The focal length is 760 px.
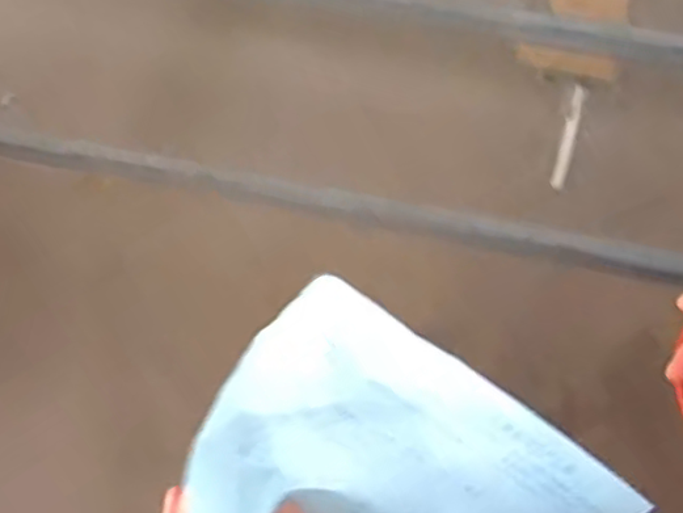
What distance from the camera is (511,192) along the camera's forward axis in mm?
1544

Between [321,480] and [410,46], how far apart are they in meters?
1.28

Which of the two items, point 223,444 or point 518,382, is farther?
point 518,382

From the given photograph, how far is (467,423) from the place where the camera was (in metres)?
0.35

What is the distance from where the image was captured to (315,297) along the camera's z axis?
31.3cm

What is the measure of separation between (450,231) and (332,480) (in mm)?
968

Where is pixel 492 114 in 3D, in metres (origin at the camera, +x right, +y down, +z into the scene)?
(0.298, -0.277, 1.513)

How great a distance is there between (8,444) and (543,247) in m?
1.01

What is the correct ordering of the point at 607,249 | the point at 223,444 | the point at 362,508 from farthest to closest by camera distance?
the point at 607,249
the point at 362,508
the point at 223,444

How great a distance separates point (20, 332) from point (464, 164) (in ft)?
3.03

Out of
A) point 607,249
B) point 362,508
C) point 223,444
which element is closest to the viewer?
point 223,444

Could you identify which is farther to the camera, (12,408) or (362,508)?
(12,408)

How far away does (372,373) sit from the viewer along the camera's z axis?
0.33m

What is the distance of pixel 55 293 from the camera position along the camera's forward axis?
1.43 meters

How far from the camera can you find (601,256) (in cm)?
122.1

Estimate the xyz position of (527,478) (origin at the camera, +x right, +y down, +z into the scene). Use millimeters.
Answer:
(92, 109, 365)

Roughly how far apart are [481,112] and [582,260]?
0.42m

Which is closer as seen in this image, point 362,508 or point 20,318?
point 362,508

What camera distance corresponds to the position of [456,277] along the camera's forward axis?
131.0 cm

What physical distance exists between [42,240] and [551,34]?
103.1 cm

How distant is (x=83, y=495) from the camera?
134.8 cm

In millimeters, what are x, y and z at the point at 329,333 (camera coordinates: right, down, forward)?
(-5, 33, 321)

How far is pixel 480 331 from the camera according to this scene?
4.382 feet
